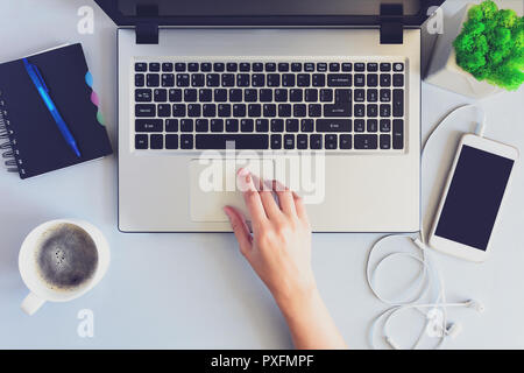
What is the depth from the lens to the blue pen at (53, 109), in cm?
71.8
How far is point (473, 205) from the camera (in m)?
0.73
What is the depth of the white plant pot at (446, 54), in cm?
68.2
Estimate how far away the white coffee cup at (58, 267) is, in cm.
67.8
